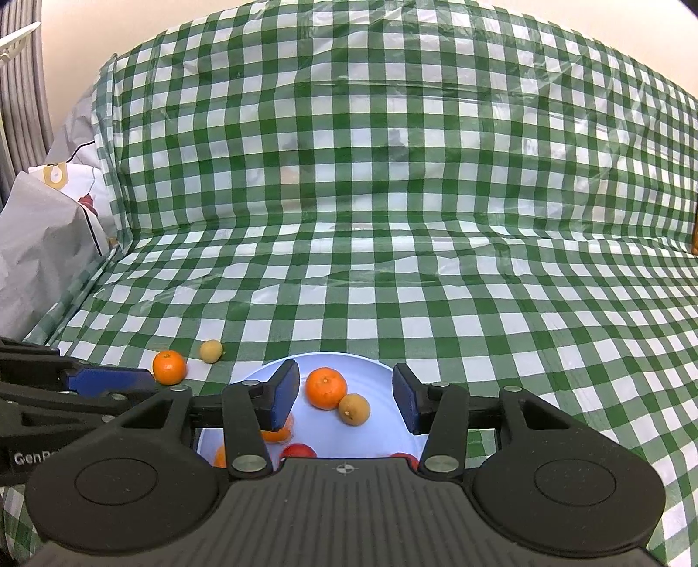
Looking at pixel 283,253 and pixel 423,322, the one further back is pixel 283,253.
The real-world distance between pixel 371,394 and pixel 259,445 is approximately 23.3 centimetres.
Between pixel 259,445 and pixel 269,90, the one more in the foreground is pixel 259,445.
Of the pair pixel 371,394 and pixel 548,134, the one farther out is pixel 548,134.
The distance of pixel 283,253 from pixel 548,134 is about 50.9 centimetres.
